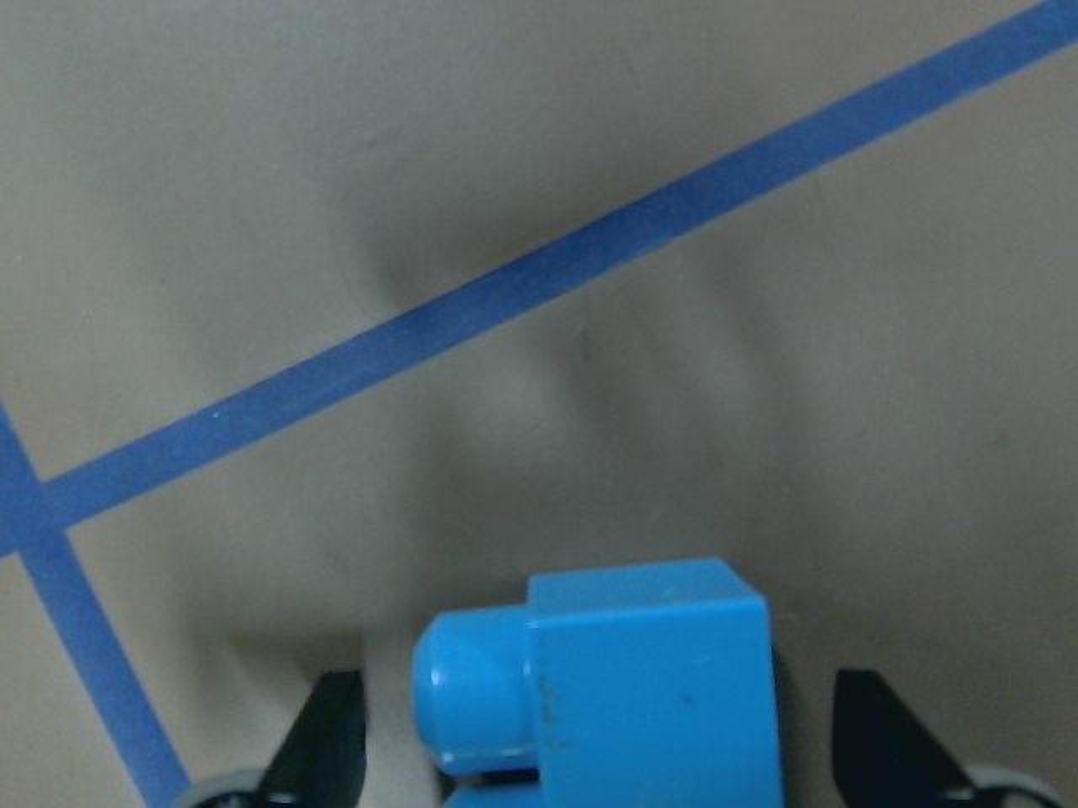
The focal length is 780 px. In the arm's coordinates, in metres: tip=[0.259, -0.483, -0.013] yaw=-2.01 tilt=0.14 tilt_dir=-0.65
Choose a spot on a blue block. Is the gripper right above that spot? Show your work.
Blue block: at (640, 691)
Where the gripper would land: (604, 687)
Gap right in the image ≈ 0.001 m
Gap up in the image ≈ 0.014 m
Image right, in the arm's axes = (cos(yaw), sin(yaw)) = (cos(-2.01), sin(-2.01)) = (-0.425, -0.905)
Image up, in the arm's axes = (-sin(yaw), cos(yaw)) = (0.905, -0.425)
Move = gap right * image right + gap up * image up = 0.001 * (-0.425, -0.905) + 0.014 * (0.905, -0.425) = (0.012, -0.007) m
Goal = tip + move = (0.259, -0.483) + (0.012, -0.007) = (0.271, -0.490) m
Distance to move = sqrt(0.012^2 + (-0.007)^2) = 0.014 m
Lined up (within 0.02 m)? 0.014 < 0.02, so yes
